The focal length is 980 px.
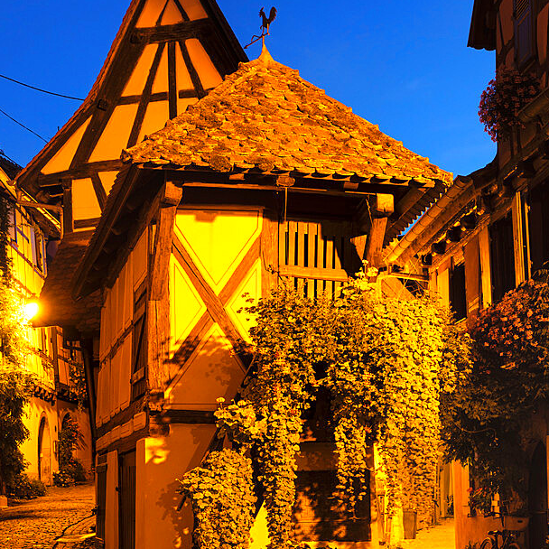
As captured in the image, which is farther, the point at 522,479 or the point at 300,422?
the point at 522,479

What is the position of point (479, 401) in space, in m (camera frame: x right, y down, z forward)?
(2.95, 1.83, 14.35)

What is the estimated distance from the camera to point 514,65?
625 inches

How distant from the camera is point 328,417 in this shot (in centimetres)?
1047

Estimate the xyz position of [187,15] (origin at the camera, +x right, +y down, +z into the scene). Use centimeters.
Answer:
(-147, -436, 1641)

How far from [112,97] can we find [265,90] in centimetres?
550

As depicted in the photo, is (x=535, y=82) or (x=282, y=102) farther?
(x=535, y=82)

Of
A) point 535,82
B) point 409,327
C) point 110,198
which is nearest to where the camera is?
point 409,327

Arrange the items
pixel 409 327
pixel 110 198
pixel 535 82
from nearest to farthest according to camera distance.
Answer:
pixel 409 327, pixel 110 198, pixel 535 82

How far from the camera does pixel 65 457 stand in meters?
33.7

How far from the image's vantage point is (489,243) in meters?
16.7

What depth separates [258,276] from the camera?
421 inches

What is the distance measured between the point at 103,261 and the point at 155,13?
4.90m

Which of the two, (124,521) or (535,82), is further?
(535,82)

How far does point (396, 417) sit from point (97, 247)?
17.2ft

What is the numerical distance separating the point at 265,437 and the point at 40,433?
2318 centimetres

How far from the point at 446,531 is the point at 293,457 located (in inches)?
602

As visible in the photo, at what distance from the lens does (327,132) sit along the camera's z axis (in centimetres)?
1112

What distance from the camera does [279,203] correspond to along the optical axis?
35.9 feet

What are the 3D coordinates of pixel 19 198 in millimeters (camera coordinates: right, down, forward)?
(-7432, -2226, 28093)

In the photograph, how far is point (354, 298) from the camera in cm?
958

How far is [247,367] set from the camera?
410 inches

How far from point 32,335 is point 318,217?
21.3 metres
